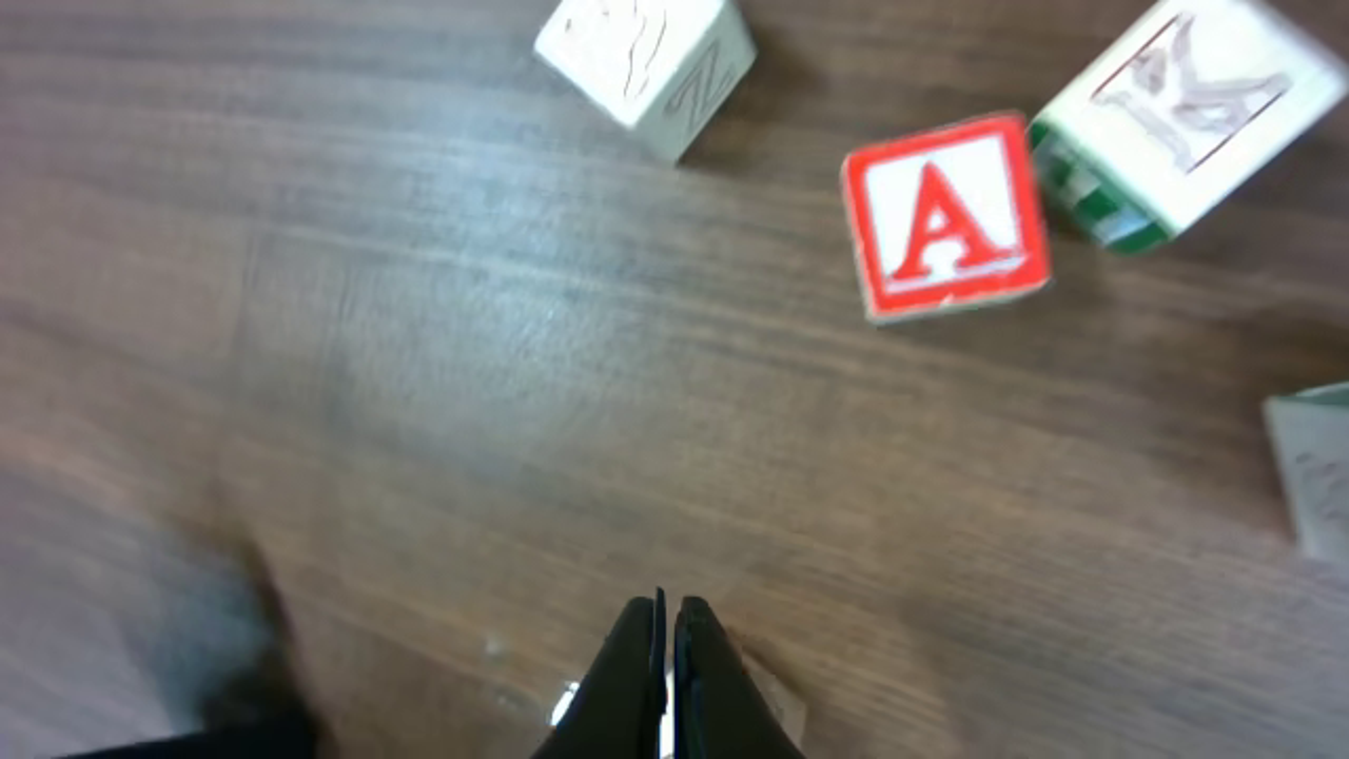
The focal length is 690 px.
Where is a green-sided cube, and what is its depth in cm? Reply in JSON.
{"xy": [1181, 106], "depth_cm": 10.5}
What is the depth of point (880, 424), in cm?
15.0
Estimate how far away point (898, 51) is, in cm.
14.5
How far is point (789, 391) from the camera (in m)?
0.155
